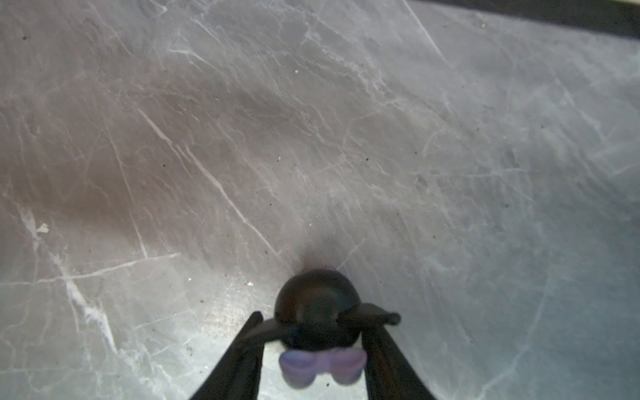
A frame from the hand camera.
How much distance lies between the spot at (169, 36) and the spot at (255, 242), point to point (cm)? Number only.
13.8
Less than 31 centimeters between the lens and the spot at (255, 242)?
Yes.
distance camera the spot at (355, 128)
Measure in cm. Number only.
13.4
